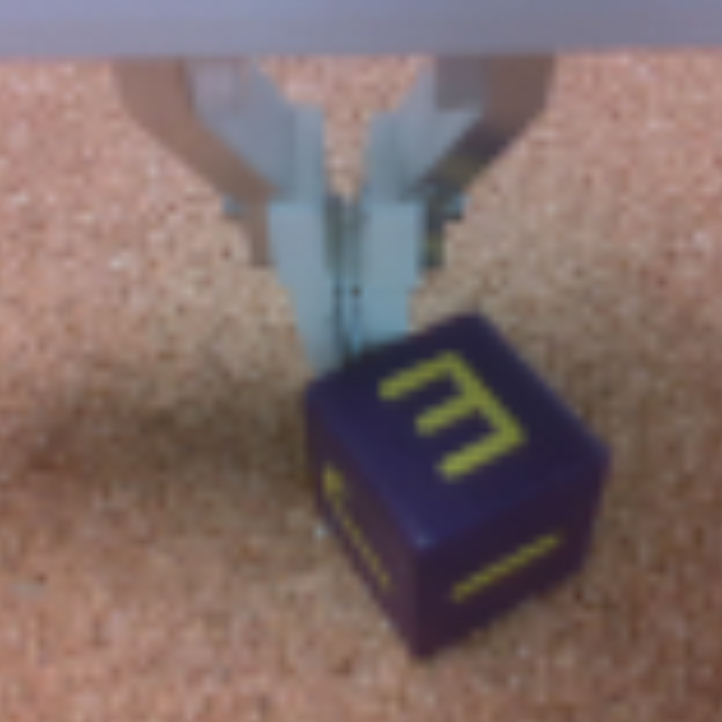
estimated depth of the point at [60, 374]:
20.2 cm.
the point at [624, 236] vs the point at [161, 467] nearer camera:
The point at [161, 467].
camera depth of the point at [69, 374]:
20.2 cm.
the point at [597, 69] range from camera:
27.0 cm.
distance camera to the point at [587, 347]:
20.2 cm.
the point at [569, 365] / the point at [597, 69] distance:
11.0 cm.
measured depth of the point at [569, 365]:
19.9 cm.
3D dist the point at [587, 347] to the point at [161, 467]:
9.0 cm.
